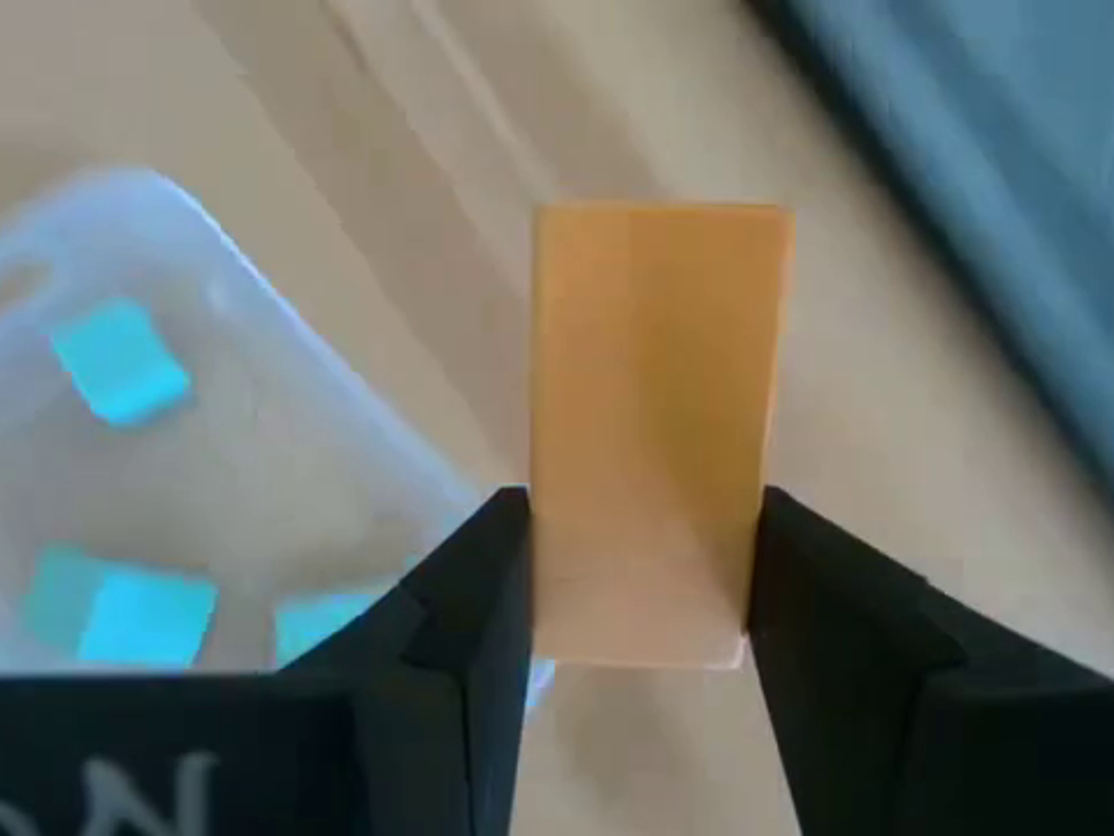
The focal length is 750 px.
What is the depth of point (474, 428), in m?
0.310
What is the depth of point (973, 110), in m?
0.393
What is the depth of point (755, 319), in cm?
9.0
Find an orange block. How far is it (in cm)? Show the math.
Pixel: (660, 275)
Endpoints: (651, 666), (665, 206)
Span in pixels = √((665 - 651)² + (666 - 206)²) = 460 px
Physical span ≈ 6.0 cm
Distance = focal length · physical span / span in pixels = 750 · 6.0 / 460 = 9.8 cm
